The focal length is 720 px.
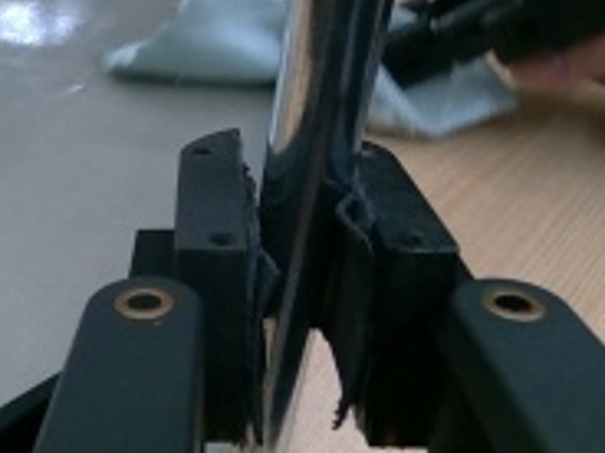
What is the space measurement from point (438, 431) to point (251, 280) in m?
0.027

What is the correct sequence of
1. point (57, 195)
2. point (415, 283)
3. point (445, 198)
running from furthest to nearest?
point (445, 198) > point (57, 195) > point (415, 283)

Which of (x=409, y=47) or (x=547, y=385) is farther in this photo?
(x=409, y=47)

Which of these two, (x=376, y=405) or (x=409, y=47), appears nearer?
(x=376, y=405)

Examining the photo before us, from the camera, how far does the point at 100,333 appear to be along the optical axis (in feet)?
0.223

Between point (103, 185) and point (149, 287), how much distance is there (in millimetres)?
187

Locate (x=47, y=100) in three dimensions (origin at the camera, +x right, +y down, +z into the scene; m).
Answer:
(-0.108, -0.054, 0.289)

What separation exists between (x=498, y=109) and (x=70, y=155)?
0.566 ft

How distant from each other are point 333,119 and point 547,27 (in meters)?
0.207

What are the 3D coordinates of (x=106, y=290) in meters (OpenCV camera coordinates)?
(-0.021, 0.007, 0.075)

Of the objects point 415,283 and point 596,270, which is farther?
point 596,270

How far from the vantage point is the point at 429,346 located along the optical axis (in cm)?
8.5

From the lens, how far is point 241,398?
0.084 m

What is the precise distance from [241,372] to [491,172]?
0.227 metres

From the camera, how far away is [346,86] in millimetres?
83

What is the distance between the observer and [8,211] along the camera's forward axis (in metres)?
0.235

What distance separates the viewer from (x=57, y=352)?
0.640ft

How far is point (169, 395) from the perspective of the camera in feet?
0.200

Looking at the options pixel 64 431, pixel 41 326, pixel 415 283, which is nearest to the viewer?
pixel 64 431

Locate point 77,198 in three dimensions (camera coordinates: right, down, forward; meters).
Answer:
(-0.080, -0.010, 0.245)

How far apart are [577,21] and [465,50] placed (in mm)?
39

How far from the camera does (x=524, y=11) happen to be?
0.261 m

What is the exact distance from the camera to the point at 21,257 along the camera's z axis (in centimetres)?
21.9
